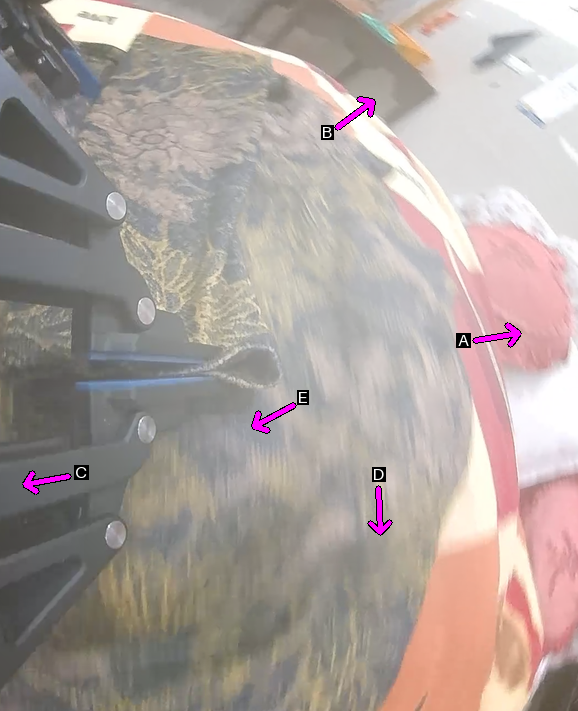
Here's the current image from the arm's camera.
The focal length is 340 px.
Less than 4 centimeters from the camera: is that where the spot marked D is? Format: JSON {"answer": false}
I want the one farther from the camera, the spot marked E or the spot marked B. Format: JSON {"answer": "spot marked B"}
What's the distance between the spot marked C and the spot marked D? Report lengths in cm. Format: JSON {"answer_cm": 11.1}
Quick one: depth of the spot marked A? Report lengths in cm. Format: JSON {"answer_cm": 48.9}
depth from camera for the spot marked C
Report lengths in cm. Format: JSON {"answer_cm": 4.2}
